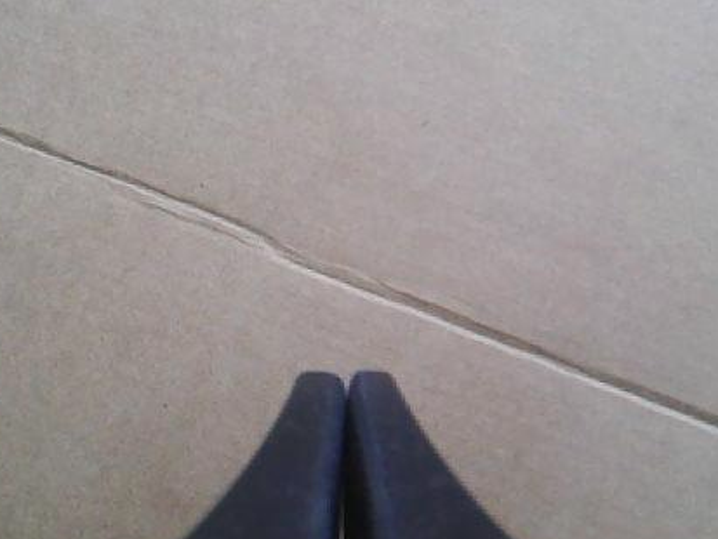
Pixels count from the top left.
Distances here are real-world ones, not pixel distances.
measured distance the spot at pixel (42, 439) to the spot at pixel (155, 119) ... 9.0 centimeters.
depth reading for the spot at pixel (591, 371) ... 20.6 centimeters.
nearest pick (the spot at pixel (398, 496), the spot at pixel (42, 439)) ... The spot at pixel (398, 496).
